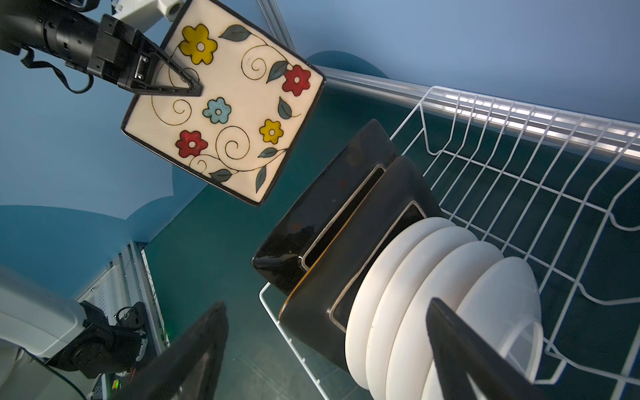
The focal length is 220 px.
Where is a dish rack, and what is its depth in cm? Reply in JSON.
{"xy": [521, 199], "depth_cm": 35.8}
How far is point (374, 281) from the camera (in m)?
0.207
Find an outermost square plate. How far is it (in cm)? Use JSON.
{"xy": [227, 134], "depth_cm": 31.7}
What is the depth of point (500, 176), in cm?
38.8
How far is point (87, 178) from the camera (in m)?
0.551
